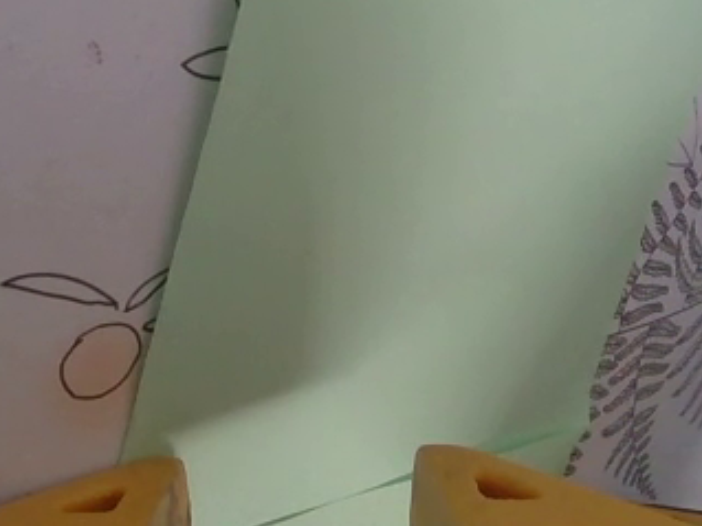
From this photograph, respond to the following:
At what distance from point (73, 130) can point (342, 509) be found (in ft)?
0.228

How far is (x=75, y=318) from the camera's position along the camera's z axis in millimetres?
78

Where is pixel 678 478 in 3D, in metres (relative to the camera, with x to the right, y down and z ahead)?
(0.076, 0.049, 0.214)

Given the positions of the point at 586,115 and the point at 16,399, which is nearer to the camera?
the point at 16,399

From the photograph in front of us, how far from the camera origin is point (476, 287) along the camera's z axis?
0.405 ft

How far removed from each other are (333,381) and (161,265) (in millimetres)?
33

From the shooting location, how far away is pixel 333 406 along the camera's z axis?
0.362 feet

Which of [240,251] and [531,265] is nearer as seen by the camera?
[240,251]

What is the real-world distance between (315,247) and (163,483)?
0.030 m

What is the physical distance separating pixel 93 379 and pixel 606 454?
0.405 ft

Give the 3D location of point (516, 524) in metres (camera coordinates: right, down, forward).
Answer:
(0.014, 0.022, 0.077)

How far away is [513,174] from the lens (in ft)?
0.393

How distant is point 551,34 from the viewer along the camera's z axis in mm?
114

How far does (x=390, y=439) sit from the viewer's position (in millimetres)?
122

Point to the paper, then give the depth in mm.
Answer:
(465, 82), 105 mm

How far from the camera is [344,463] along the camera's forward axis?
117mm

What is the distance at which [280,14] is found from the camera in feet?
0.268

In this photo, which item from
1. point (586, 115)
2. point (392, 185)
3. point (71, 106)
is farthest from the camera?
point (586, 115)
